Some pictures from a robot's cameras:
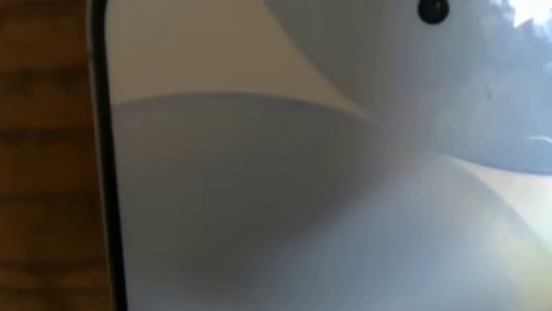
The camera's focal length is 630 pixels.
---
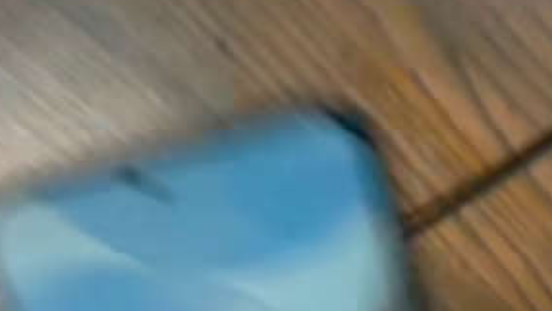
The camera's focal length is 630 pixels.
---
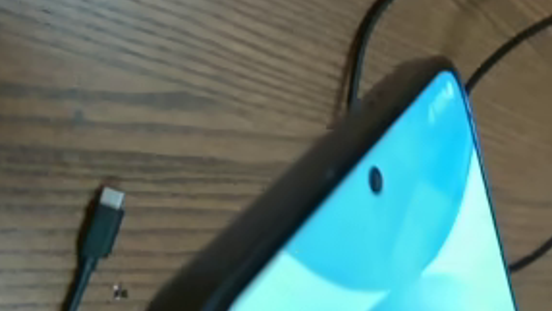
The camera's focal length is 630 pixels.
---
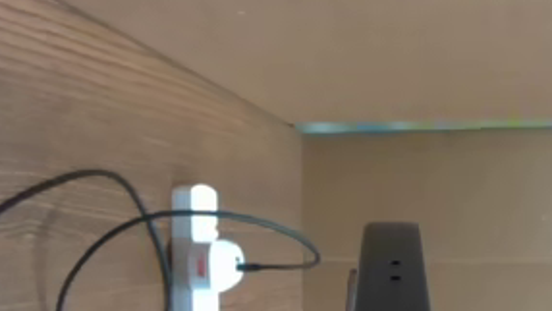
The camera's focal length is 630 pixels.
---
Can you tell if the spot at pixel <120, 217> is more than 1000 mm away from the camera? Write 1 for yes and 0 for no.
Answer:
0
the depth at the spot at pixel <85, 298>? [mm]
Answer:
It's about 510 mm away.
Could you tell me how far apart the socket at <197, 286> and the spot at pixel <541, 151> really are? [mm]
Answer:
About 601 mm.
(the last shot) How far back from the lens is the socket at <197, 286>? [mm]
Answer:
Its depth is about 618 mm.
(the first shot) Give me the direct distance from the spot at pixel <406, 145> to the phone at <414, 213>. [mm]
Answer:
Approximately 9 mm.
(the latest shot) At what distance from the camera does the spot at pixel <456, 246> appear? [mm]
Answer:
Roughly 973 mm from the viewpoint.
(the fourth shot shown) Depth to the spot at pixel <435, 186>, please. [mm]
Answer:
About 996 mm.
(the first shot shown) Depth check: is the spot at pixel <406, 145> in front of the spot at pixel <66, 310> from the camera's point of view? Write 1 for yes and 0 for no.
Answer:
1
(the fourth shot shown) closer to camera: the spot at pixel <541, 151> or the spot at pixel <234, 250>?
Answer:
The spot at pixel <234, 250> is closest.
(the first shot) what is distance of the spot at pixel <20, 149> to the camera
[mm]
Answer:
Approximately 90 mm.
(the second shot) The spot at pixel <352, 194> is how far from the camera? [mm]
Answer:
About 231 mm.
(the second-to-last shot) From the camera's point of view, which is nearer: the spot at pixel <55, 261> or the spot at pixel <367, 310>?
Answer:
It looks like the spot at pixel <367, 310> is nearer.
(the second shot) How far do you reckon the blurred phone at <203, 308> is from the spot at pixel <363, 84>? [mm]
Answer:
roughly 121 mm
